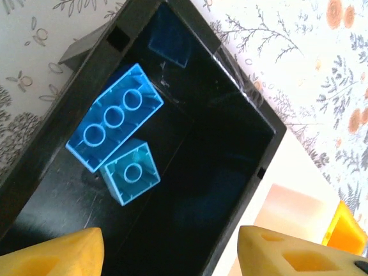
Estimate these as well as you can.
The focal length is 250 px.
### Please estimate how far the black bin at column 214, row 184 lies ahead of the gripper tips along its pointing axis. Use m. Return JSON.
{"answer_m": 0.065}

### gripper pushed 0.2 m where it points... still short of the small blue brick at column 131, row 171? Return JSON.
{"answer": false}

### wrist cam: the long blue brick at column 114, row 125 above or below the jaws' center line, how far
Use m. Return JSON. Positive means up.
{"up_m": 0.019}

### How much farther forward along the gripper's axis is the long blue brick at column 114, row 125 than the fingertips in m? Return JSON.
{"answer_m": 0.069}

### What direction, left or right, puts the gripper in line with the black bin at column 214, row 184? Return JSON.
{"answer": "right"}

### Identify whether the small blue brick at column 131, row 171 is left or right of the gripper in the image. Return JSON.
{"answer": "left"}

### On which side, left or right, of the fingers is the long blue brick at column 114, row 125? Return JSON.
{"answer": "left"}

